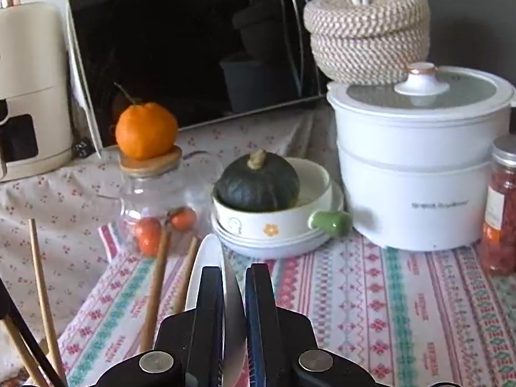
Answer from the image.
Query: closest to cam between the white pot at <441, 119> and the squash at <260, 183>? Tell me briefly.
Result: the white pot
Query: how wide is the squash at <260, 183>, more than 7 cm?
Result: yep
